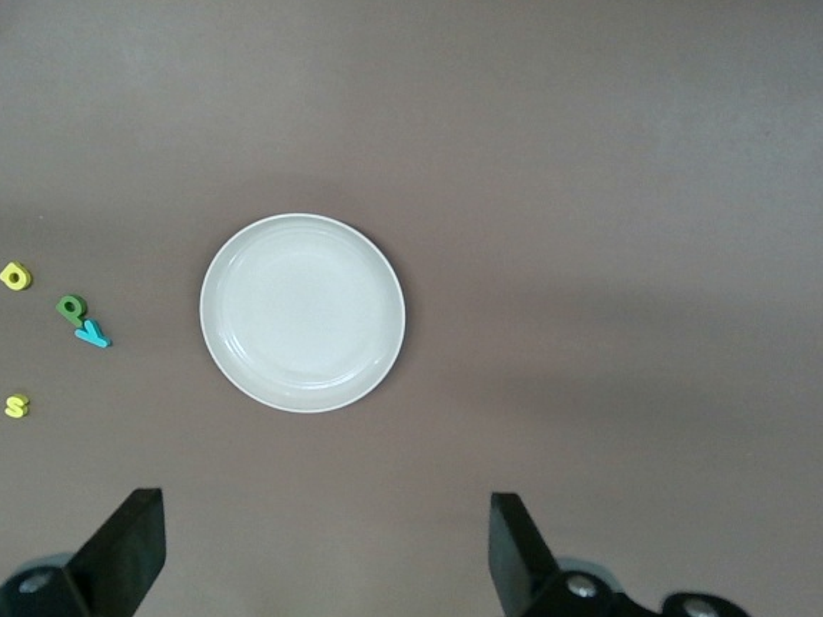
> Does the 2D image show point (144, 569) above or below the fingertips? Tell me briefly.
Point (144, 569) appears below the fingertips in the 2D image.
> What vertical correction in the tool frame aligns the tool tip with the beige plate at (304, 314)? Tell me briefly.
0.004 m up relative to the gripper axis.
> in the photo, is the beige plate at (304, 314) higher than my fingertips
Yes.
